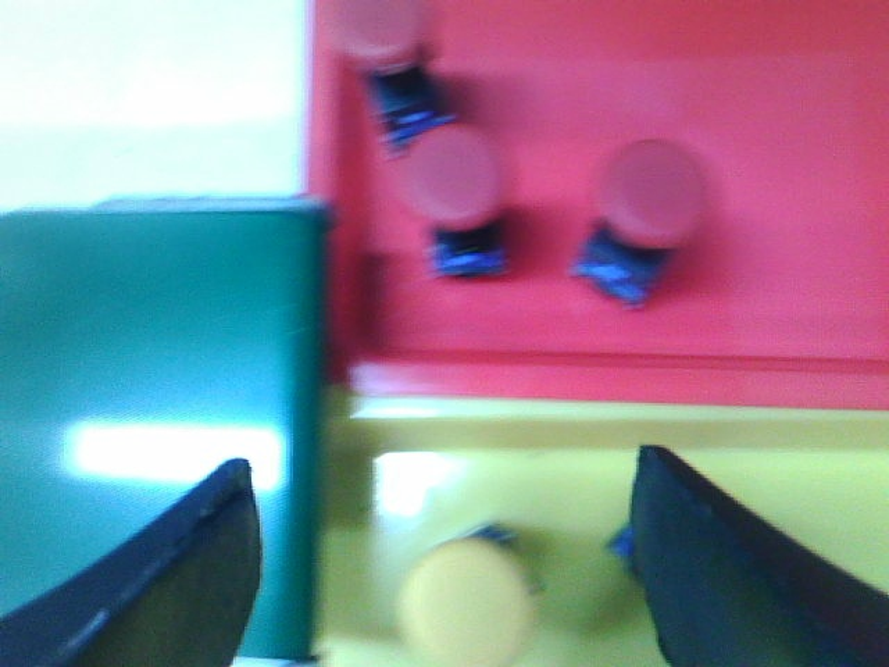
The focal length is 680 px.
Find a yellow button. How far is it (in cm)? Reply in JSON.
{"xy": [466, 605], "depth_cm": 20.0}
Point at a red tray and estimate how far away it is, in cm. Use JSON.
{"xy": [778, 113], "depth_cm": 31.1}
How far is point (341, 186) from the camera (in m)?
0.295
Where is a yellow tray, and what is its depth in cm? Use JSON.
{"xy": [556, 487], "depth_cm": 27.9}
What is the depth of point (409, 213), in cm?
31.0
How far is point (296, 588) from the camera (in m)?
0.215
